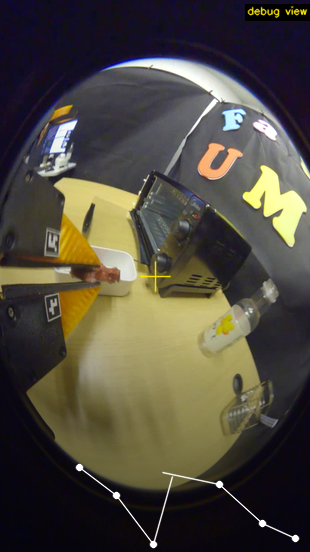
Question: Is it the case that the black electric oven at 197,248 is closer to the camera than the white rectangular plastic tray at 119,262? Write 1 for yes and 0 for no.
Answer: 1

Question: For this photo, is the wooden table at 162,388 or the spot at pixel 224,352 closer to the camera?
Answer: the wooden table at 162,388

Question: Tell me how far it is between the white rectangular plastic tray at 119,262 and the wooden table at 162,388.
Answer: 0.223 meters

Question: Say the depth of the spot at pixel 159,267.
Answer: 0.249 meters

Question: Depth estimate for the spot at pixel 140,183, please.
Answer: 0.947 meters

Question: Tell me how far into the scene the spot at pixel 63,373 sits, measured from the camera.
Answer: 0.103 meters

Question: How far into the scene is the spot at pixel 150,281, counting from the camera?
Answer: 0.306 meters

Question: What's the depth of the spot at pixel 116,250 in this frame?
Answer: 0.242 meters

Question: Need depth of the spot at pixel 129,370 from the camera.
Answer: 0.157 meters

